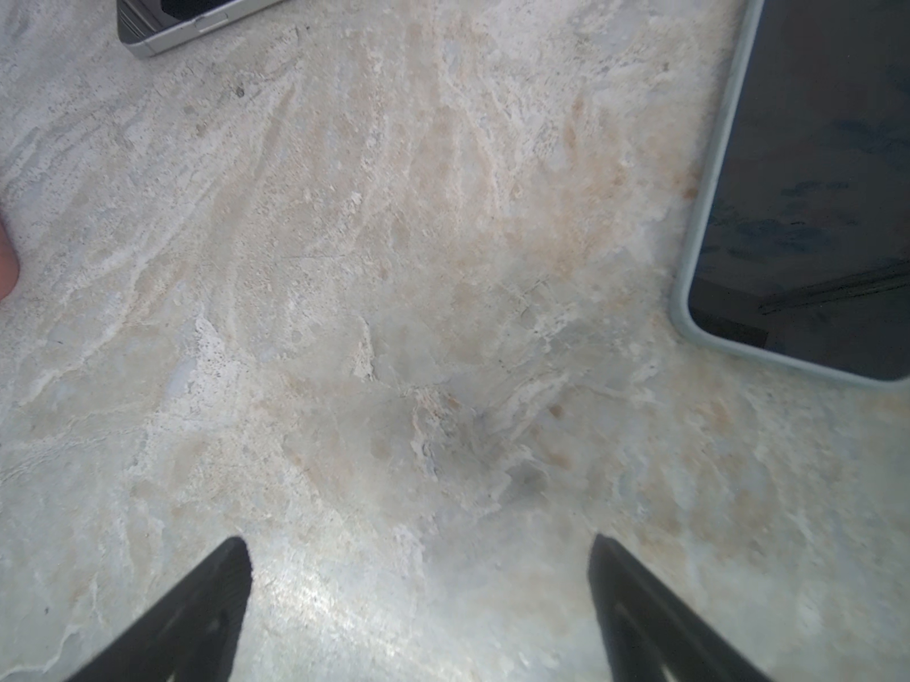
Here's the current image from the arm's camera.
You point straight at the phone at column 833, row 207 after moving 14.1cm to the right and 6.8cm up.
From the look of it, the phone at column 833, row 207 is 12.8cm from the camera.
To be in line with the pale grey case at column 716, row 150, the fingertips should slide 10.9cm to the right.
In the camera picture, the jaws need to travel toward the pale grey case at column 716, row 150 by going up.
The z-distance from the camera to the pale grey case at column 716, row 150 is 13.8cm.
